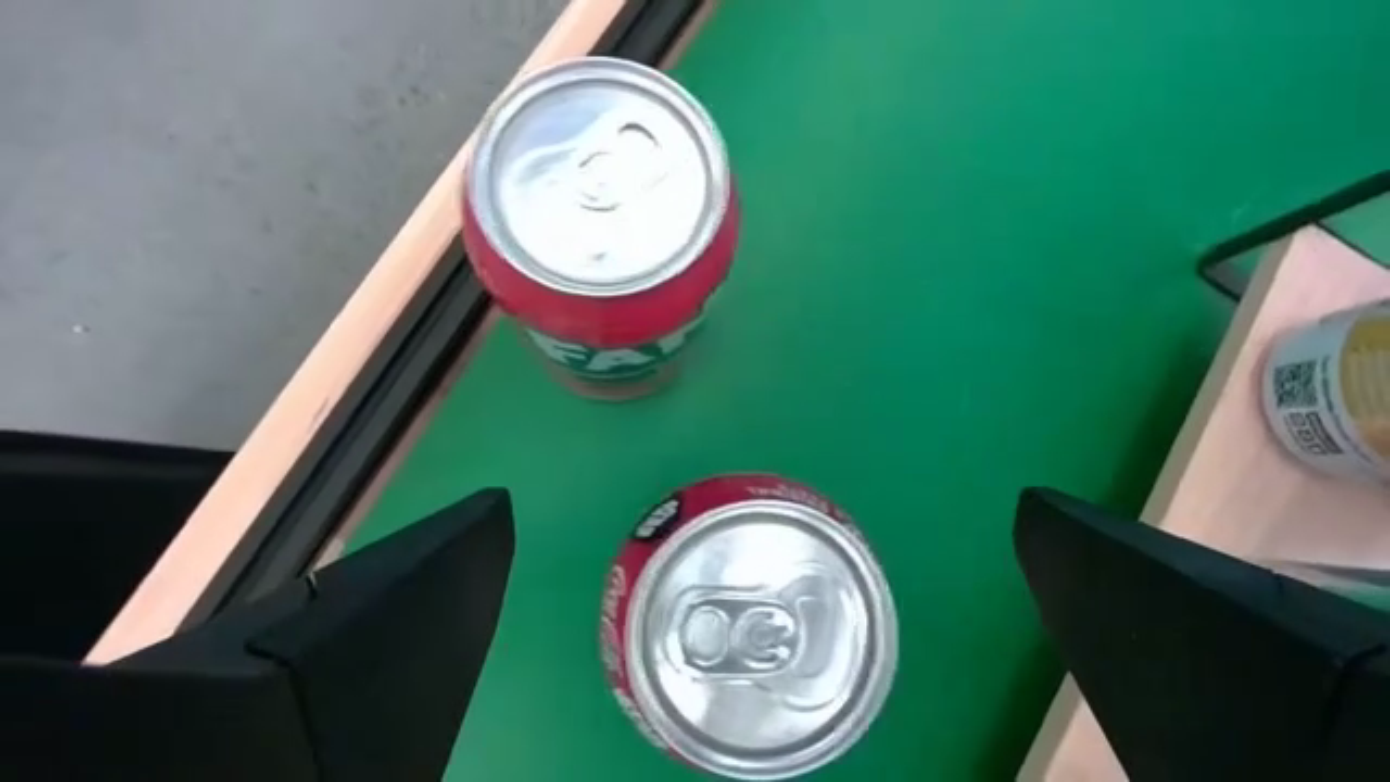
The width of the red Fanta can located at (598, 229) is 6.3 cm.
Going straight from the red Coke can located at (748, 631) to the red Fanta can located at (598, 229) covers 8.5 cm.
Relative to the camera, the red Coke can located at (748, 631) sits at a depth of 13.4 cm.
